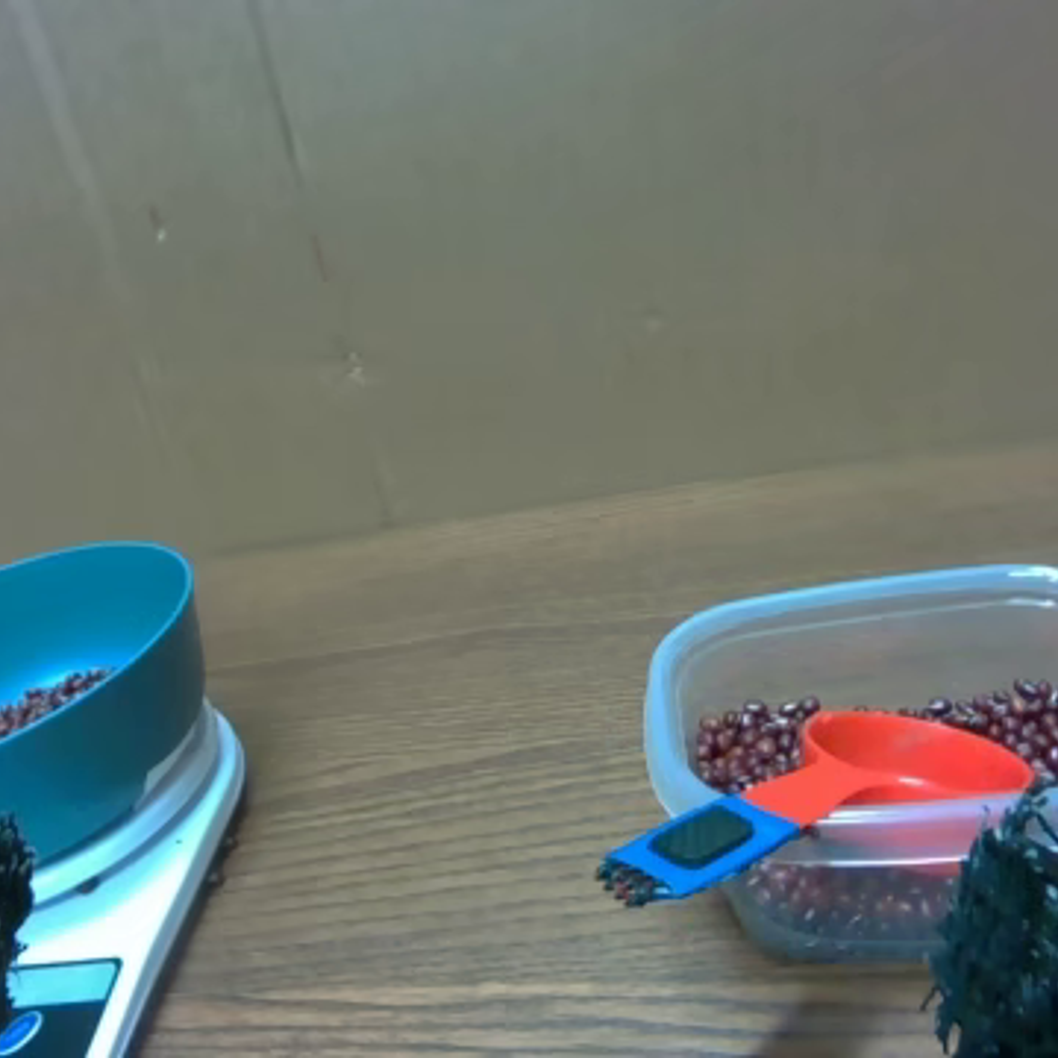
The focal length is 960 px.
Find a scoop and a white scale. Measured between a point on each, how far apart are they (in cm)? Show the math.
Scoop: pixel (880, 759), depth ≈ 28.2 cm
White scale: pixel (116, 894), depth ≈ 34.8 cm
Gap across the image ≈ 26.2 cm
Depth gap = 34.8 - 28.2 = 6.6 cm
Distance = √(gap across the image² + depth gap²) = √(26.2² + 6.6²) = 27.0 cm
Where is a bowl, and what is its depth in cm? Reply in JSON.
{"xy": [83, 606], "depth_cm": 44.5}
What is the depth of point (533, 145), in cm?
54.6
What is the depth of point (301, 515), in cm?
66.8
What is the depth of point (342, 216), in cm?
57.6
